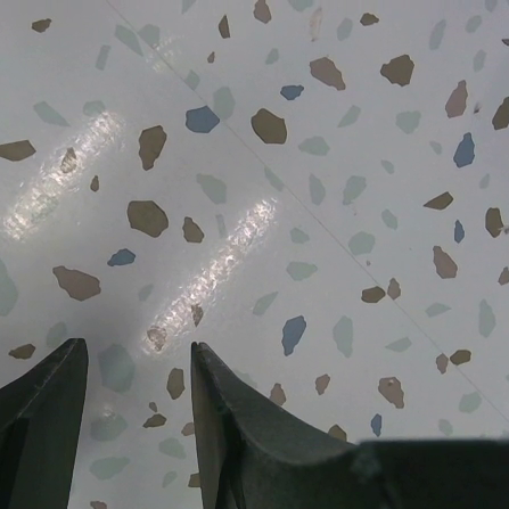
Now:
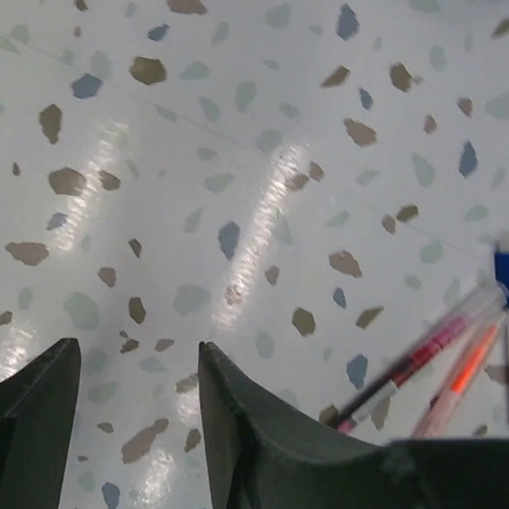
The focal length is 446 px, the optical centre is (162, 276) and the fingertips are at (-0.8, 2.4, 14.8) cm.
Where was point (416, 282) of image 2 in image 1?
[448, 427]
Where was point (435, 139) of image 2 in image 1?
[505, 292]
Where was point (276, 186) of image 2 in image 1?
[353, 292]
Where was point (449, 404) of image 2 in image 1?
out of view
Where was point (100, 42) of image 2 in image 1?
[231, 78]
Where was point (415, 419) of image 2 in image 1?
out of view
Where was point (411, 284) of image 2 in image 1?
[444, 428]
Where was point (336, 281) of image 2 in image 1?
[378, 407]
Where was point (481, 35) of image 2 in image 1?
out of view
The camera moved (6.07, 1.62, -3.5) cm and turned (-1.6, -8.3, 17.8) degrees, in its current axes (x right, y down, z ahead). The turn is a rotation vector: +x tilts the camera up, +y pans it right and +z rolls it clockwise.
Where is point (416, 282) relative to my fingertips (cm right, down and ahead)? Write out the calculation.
Match in image 1: (448, 427)
Lens distortion: small
Without the rotation = (448, 427) rotated by (1.6, 8.3, -17.8) degrees = (582, 315)
Disparity in x = 582 - 416 = 166 px
Pixels from centre = 582 - 162 = 420 px
Depth = (focal length * move right - pixels from centre * move ahead) / disparity = (446 * 6.07 - 420 * (-3.5)) / 166 = (2707.22 - (-1470)) / 166 = 4177.22 / 166 = 25.2 cm
Right of the camera ≈ 14.6 cm
Down from the camera ≈ 0.3 cm
Offset = (right, down, depth) - fingertips = (14.6, 0.3, 25.2) - (-0.8, 2.4, 14.8) = (15.4, -2.1, 10.4) cm
Between the fingers? no
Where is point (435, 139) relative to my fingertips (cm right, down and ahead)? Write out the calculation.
Match in image 1: (505, 292)
Lens distortion: small
Without the rotation = (505, 292) rotated by (1.6, 8.3, -17.8) degrees = (606, 150)
Disparity in x = 606 - 435 = 171 px
Pixels from centre = 606 - 162 = 444 px
Depth = (focal length * move right - pixels from centre * move ahead) / disparity = (446 * 6.07 - 444 * (-3.5)) / 171 = (2707.22 - (-1554)) / 171 = 4261.22 / 171 = 24.9 cm
Right of the camera ≈ 15.5 cm
Down from the camera ≈ -7.8 cm
Offset = (right, down, depth) - fingertips = (15.5, -7.8, 24.9) - (-0.8, 2.4, 14.8) = (16.3, -10.2, 10.1) cm
Between the fingers? no
